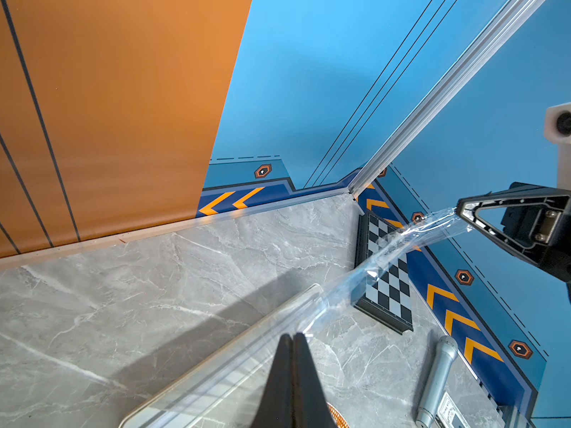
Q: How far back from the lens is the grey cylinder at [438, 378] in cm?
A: 53.4 cm
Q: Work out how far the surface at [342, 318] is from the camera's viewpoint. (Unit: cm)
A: 55.5 cm
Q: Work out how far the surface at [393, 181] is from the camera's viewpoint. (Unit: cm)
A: 80.2 cm
